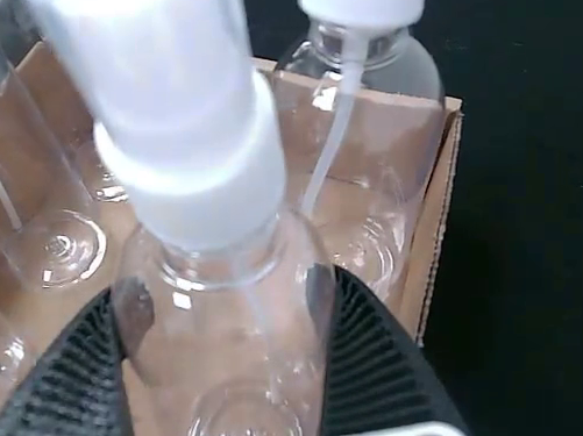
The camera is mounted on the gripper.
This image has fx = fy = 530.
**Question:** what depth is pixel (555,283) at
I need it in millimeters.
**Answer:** 189

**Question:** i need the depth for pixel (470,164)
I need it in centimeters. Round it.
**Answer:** 22

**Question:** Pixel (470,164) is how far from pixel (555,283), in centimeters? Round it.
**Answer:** 6

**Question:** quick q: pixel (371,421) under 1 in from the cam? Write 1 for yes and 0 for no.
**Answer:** 0

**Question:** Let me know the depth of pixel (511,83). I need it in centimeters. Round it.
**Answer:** 24

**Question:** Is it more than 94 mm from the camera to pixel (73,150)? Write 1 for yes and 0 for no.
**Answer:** 1

